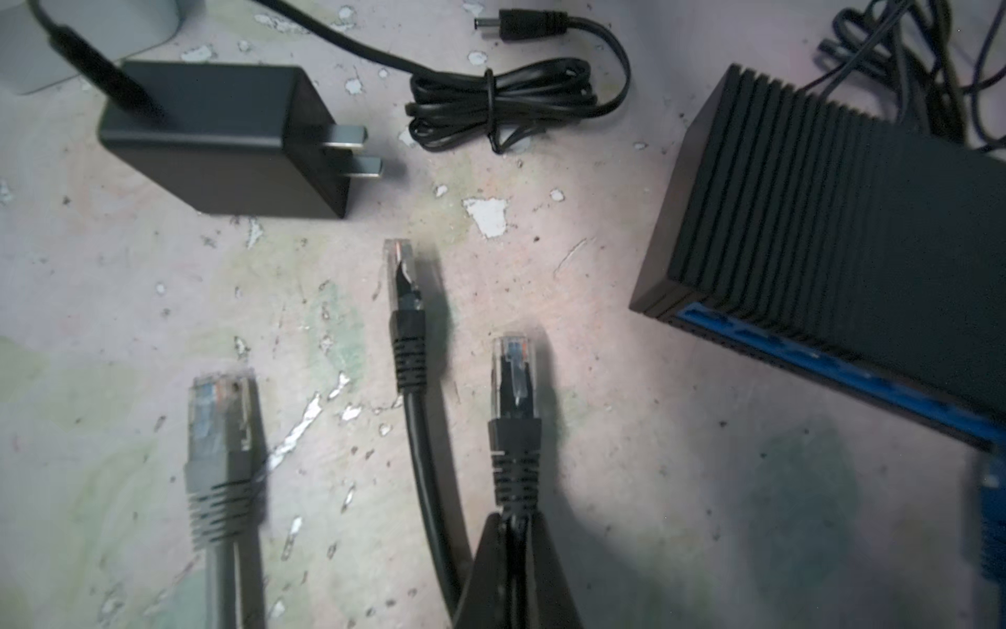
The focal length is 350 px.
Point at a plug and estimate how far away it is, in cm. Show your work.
Location: (518, 22)
Edge pixels: (475, 27), (568, 21)
Size in the image = √((568 - 475)² + (27 - 21)²) = 93 px
Actual size ≈ 3.6 cm
Depth = focal length · actual size / size in the image = 350 · 3.6 / 93 = 13.5 cm
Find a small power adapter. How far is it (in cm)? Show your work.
Location: (242, 145)
Edge pixels: (237, 214), (242, 65)
Size in the image = √((242 - 237)² + (214 - 65)²) = 149 px
Actual size ≈ 4.2 cm
Depth = focal length · actual size / size in the image = 350 · 4.2 / 149 = 9.9 cm
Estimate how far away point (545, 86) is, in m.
0.119
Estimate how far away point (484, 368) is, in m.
0.112
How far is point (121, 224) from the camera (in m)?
0.123
